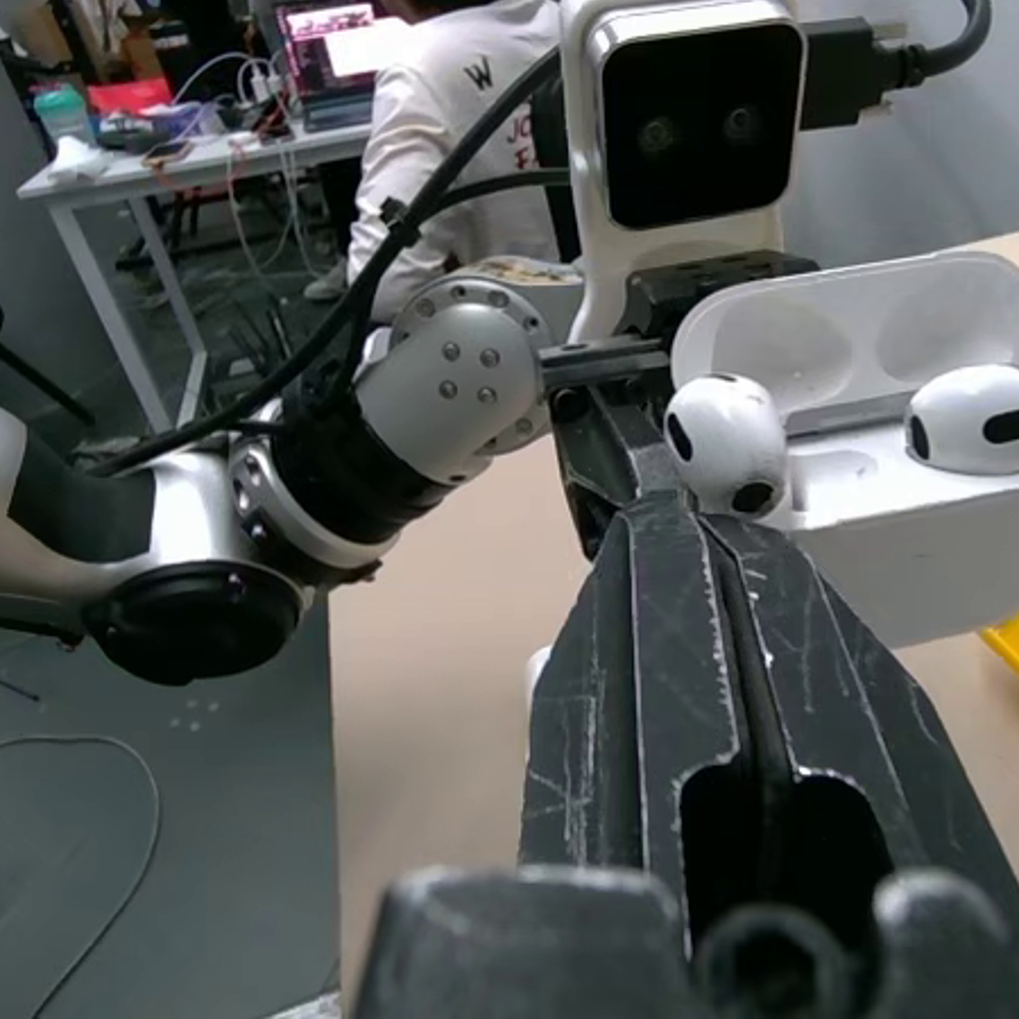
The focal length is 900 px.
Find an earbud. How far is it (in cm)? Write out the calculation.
Position in the image: (981, 420)
Edges: (981, 367), (981, 474)
Span in pixels = 474 - 367 = 107 px
Real span ~ 1.4 cm
Distance = focal length * real span / span in pixels = 900 * 1.4 / 107 = 11.8 cm
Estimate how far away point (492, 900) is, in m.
0.046
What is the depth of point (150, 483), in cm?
28.9
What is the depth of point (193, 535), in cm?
28.0
